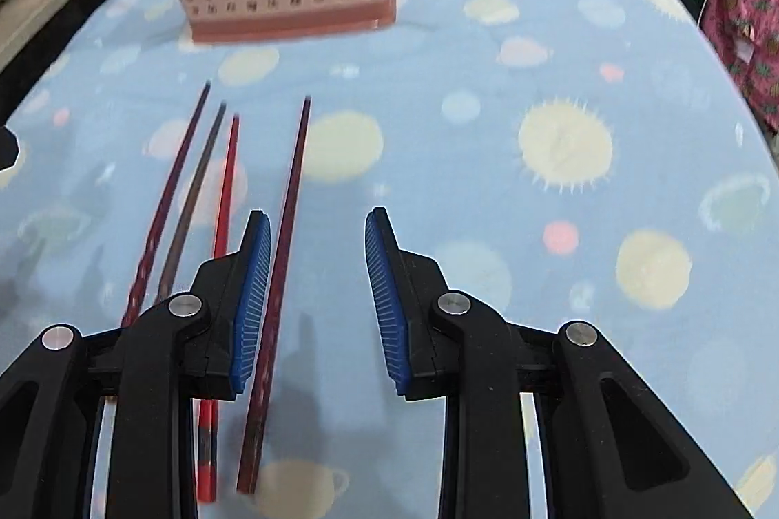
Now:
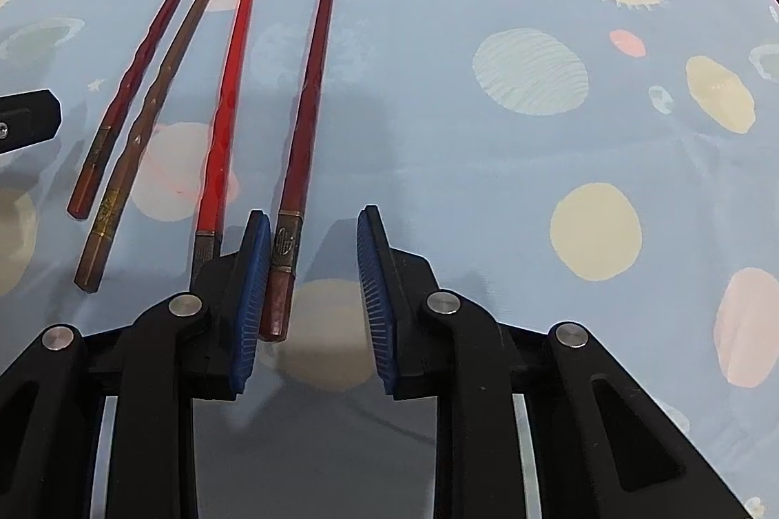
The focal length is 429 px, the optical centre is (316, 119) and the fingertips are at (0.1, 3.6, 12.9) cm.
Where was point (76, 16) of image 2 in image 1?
[82, 209]
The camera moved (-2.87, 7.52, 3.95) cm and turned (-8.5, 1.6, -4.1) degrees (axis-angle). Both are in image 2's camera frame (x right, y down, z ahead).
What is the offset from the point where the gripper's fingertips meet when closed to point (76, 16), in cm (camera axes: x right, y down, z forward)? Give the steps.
Same point in image 1: (82, 209)
Lens distortion: too large to triangulate
Depth by eye ≈ 22.6 cm
Right of the camera ≈ -14.7 cm
Down from the camera ≈ -6.3 cm
Offset = (right, down, depth) - fingertips = (-14.7, -6.3, 22.6) - (0.1, 3.6, 12.9) = (-14.8, -9.9, 9.7) cm
Between the fingers? no
